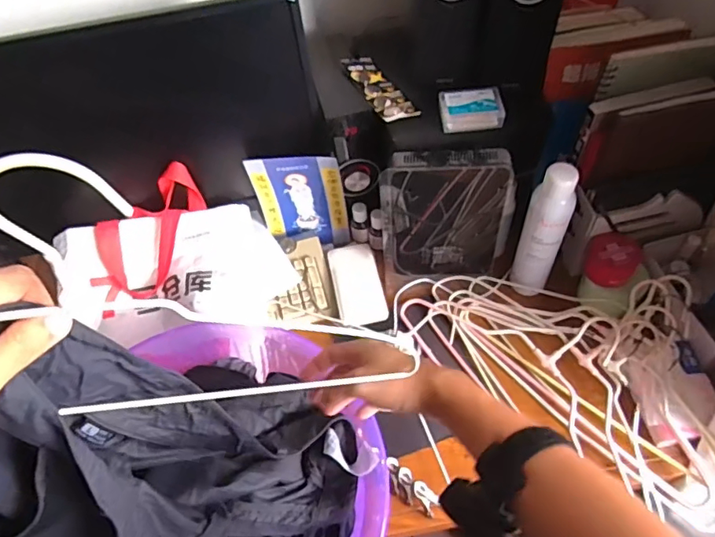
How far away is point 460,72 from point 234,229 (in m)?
0.422

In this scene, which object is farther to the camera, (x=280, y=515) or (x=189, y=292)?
(x=189, y=292)

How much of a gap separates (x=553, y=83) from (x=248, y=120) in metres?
0.460

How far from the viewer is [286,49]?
2.291 feet

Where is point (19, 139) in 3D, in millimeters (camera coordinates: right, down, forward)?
(-484, -184, 753)

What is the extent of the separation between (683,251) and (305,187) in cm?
59.2

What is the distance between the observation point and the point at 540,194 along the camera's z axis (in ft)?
2.242

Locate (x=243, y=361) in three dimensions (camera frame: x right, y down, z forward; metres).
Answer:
(-0.152, 0.124, 0.703)

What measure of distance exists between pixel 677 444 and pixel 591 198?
0.344 meters

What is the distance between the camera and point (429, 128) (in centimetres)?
72.4

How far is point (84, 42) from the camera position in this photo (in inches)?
27.06

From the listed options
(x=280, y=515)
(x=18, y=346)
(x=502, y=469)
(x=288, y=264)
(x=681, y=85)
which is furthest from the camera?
(x=288, y=264)

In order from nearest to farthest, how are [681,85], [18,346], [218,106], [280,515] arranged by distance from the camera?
[18,346], [280,515], [681,85], [218,106]

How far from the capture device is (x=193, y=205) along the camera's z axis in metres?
0.839

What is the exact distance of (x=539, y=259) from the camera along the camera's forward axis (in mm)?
768

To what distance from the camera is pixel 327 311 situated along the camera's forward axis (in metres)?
0.831

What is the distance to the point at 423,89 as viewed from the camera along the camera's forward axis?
0.747 m

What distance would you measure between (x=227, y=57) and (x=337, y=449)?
0.533 metres

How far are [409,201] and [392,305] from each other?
24.1 cm

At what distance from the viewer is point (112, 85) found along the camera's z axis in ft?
2.428

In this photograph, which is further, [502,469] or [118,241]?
[118,241]

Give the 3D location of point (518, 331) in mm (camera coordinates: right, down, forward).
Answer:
(235, 91, 766)
